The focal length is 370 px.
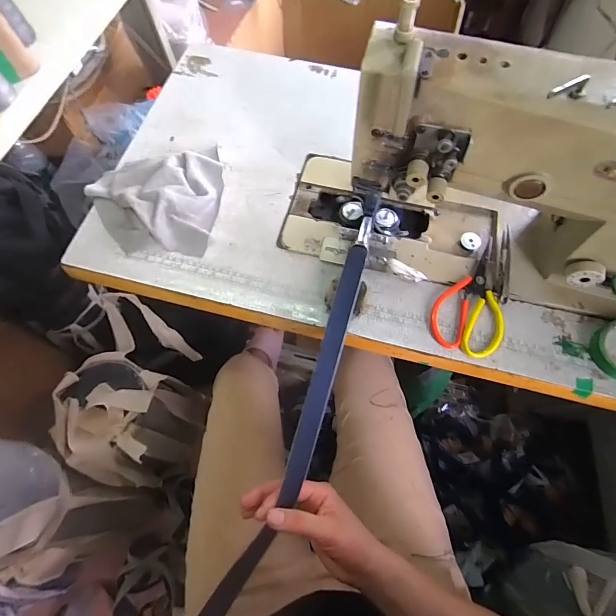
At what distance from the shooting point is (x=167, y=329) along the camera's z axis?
3.095 ft

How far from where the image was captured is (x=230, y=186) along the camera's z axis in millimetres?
580

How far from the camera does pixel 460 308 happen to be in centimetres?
48.4

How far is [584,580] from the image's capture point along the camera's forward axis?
0.63 meters

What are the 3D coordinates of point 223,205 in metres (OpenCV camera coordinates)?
(-0.125, -0.155, 0.565)

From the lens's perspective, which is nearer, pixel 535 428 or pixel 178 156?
pixel 178 156

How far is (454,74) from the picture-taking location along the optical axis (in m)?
0.32

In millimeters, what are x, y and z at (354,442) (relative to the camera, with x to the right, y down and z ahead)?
(74, 212, 588)

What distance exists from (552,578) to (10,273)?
3.716ft

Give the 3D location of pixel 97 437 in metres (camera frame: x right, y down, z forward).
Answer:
(-0.413, 0.255, 0.768)

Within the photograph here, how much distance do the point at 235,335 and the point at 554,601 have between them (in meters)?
0.92

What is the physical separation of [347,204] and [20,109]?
1.896 feet

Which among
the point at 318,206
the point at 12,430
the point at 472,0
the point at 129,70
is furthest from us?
the point at 472,0

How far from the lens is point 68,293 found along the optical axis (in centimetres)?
81.2

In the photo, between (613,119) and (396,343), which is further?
(396,343)

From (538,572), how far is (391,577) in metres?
0.67

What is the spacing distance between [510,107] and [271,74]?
483mm

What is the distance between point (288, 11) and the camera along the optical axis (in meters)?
1.07

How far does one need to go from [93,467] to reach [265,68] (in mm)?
816

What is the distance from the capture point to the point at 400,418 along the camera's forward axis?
1.926 feet

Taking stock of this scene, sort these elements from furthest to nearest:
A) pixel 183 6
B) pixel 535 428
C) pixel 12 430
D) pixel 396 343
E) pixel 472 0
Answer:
1. pixel 472 0
2. pixel 183 6
3. pixel 535 428
4. pixel 12 430
5. pixel 396 343

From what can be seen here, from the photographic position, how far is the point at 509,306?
1.569 ft
